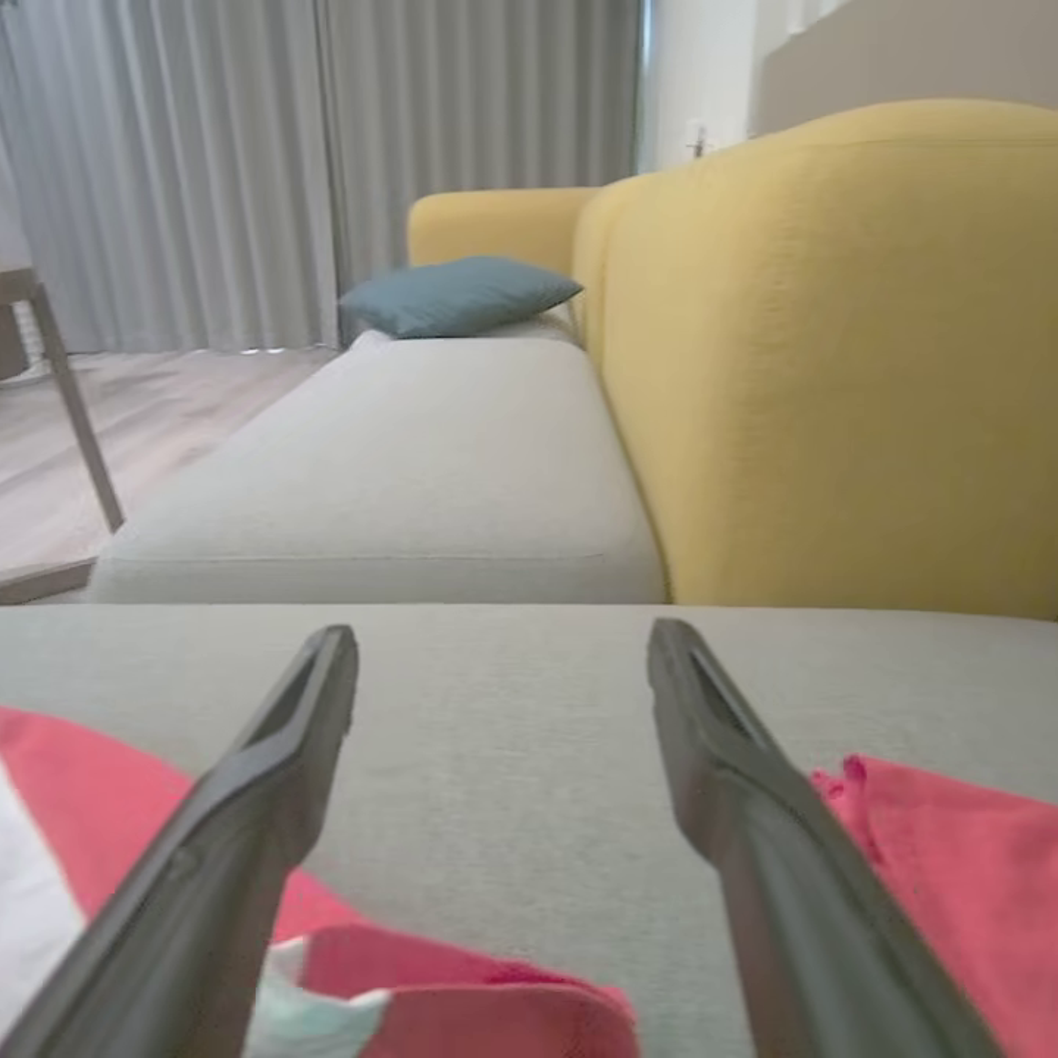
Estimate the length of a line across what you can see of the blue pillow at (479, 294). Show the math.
Real size ≈ 51.0 cm
Edges: (360, 318), (566, 277)
Apparent size = √((566 - 360)² + (318 - 277)²) = 210 px
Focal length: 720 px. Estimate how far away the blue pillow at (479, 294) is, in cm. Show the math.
Distance = focal length · real size / apparent size = 720 · 51.0 / 210 = 174.9 cm
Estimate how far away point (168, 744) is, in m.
0.349
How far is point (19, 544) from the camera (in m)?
1.577
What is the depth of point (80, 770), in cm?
28.0
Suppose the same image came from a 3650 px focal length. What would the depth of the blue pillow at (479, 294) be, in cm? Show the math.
Distance = focal length · real size / apparent size = 3650 · 51.0 / 210 = 886.4 cm
